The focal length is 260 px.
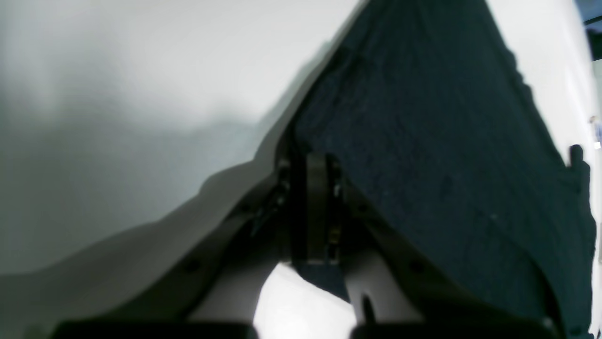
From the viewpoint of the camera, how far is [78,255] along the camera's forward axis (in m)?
0.08

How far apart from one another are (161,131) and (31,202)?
4.5cm

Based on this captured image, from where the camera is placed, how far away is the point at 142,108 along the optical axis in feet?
0.33

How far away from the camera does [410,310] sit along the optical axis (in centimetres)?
5.4

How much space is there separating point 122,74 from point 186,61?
26 millimetres

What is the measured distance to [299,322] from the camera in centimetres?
12.5

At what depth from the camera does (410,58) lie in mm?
200

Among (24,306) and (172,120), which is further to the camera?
(172,120)

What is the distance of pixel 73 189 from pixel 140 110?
0.04 m

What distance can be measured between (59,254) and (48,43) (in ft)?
0.24

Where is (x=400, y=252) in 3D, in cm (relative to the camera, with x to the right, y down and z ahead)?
(2.4, 2.1, 6.6)

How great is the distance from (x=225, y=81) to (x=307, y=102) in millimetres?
42

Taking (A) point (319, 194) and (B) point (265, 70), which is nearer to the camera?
(A) point (319, 194)

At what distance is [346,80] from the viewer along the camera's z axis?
157 millimetres

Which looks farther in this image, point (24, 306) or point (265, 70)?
point (265, 70)

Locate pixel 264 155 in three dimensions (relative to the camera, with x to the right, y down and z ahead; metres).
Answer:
(-0.020, -0.008, 0.122)

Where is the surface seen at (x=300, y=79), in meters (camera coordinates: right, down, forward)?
(-0.003, -0.051, 0.142)

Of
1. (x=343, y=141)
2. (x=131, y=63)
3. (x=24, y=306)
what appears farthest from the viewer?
(x=343, y=141)

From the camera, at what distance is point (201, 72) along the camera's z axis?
11.4 cm

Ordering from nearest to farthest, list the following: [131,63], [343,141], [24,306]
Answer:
[24,306]
[131,63]
[343,141]

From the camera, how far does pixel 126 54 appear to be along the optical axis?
0.10 meters

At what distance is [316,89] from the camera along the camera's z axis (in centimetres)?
14.1
